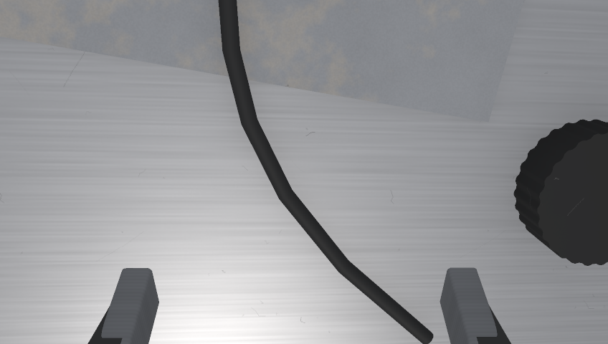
Q: lateral offset of the cap from the end effector's fingertips. Measure in m.
Answer: 0.104m to the right
Does the direction the gripper faces take it within 0.05m of the point at column 516, row 243?
Answer: Nope
Straight-line distance, gripper fingertips to the point at column 526, row 36? Measure in m.
Answer: 0.139m
aim check on the point at column 154, row 249, tolerance 0.04m
Answer: Nope
In the approach direction, what's the distance between the fingertips and the cap? Measure in m.
Answer: 0.070m
